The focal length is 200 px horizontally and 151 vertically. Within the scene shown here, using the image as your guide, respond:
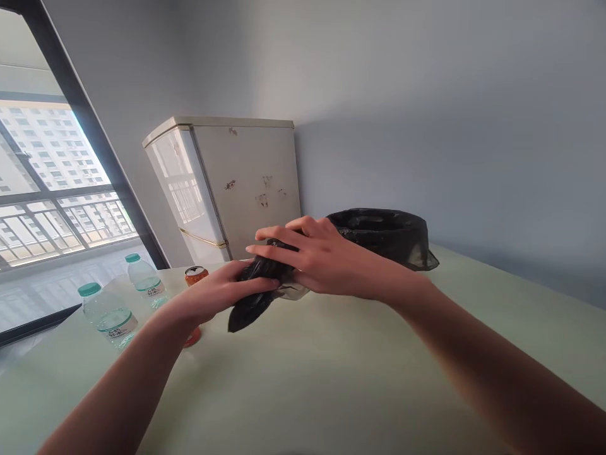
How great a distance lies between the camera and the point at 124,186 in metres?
1.111

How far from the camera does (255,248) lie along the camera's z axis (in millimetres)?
239

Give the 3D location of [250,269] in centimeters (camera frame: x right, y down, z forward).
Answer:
(-6.5, 6.9, 23.4)

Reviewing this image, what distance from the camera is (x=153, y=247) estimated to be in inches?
54.74

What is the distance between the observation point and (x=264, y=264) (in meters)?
0.235

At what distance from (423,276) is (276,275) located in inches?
6.12

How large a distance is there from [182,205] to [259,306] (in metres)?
1.152

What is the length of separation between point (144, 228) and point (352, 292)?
1673 mm

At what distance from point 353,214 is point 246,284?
43.4cm

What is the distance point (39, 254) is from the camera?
1.933 metres

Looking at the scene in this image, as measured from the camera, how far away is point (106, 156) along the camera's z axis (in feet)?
3.275

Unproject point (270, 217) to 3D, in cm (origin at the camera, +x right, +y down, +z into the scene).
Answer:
(-16.0, -6.2, 93.3)

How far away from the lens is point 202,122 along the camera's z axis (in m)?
0.578

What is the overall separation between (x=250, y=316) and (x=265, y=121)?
0.888 m

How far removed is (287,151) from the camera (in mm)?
904

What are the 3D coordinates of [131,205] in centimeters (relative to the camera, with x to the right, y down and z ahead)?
(-126.9, -21.7, 119.9)

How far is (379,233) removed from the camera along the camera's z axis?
1.339 feet

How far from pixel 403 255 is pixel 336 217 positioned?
19.5 centimetres
